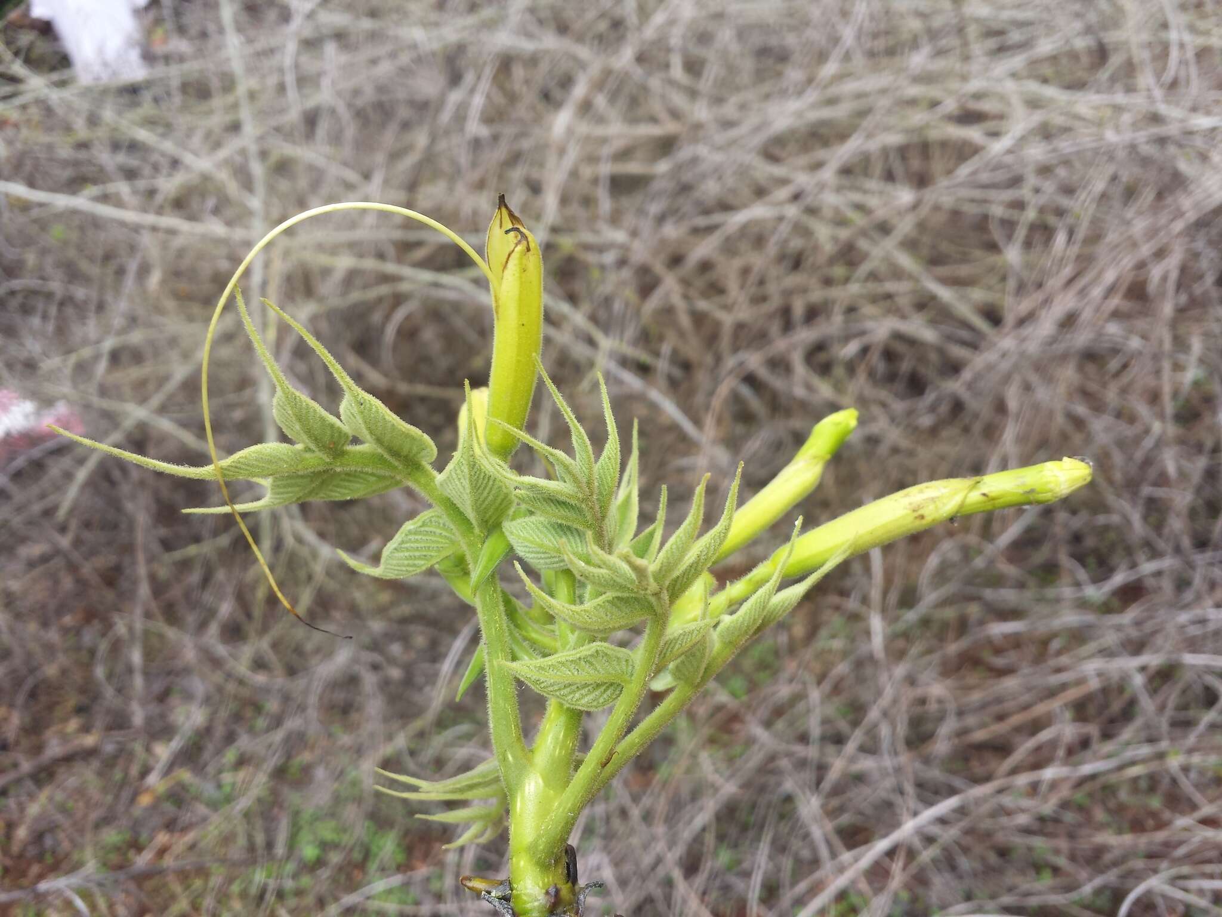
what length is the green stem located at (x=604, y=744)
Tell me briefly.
About 1.3 inches, I think.

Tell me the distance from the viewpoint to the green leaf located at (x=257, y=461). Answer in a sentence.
I'd estimate 5.4 inches.

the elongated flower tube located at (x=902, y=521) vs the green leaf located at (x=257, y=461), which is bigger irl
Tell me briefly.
the elongated flower tube

